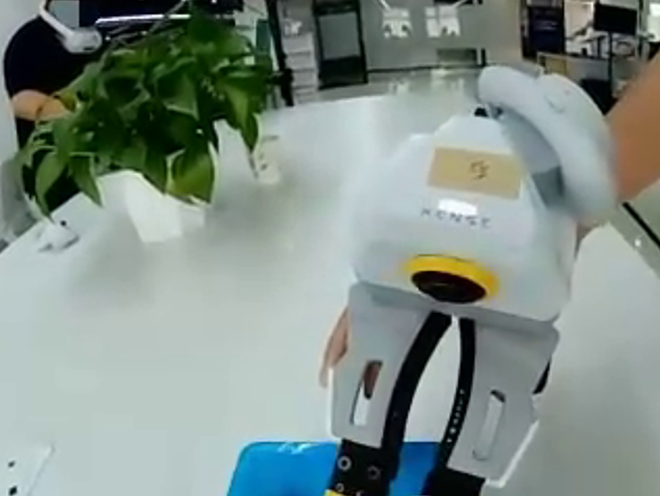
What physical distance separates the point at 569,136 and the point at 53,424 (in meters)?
0.424

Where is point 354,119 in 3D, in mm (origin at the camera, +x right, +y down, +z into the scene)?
(67, -377, 1253)

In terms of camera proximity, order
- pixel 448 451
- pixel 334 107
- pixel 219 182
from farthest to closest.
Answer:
1. pixel 334 107
2. pixel 219 182
3. pixel 448 451

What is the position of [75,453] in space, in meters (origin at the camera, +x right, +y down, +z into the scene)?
(-0.211, 0.155, 0.284)

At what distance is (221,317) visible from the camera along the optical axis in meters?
0.427

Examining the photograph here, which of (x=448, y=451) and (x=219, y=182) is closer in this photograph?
(x=448, y=451)

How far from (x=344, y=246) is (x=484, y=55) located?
6081mm

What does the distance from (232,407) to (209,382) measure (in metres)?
0.040

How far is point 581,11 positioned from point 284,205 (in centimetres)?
632.2

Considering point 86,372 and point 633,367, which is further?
point 86,372

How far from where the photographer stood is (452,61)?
567.3 cm

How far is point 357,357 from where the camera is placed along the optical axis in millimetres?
172

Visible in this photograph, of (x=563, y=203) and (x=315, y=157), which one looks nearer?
(x=563, y=203)

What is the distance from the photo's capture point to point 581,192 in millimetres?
117

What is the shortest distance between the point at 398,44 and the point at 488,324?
639.9 cm

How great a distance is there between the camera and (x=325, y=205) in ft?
2.135

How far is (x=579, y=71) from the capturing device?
421.8 centimetres

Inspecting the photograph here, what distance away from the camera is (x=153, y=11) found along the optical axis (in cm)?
487.3

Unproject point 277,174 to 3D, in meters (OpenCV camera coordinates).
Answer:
(-0.095, -0.135, 0.791)

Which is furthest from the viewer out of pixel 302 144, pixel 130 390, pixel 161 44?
pixel 302 144

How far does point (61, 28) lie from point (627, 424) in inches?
64.24

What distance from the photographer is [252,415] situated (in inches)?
11.88

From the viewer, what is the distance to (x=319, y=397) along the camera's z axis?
30.9cm
